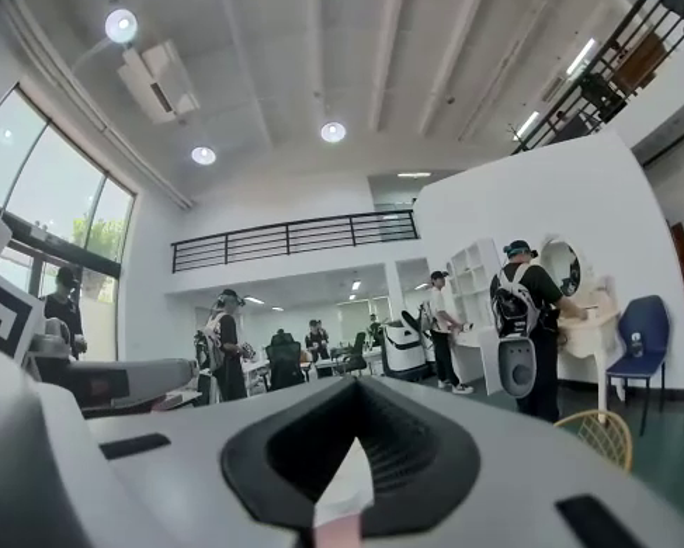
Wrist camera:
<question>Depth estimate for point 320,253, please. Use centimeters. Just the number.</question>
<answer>442.7</answer>
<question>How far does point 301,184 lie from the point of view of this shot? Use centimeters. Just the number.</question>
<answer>494.2</answer>
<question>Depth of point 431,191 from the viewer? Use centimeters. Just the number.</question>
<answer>363.0</answer>
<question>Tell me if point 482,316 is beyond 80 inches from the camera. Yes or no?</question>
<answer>yes</answer>
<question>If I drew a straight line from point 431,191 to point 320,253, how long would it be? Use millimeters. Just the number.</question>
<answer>2536</answer>
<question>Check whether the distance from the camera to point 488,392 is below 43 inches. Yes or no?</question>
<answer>no</answer>
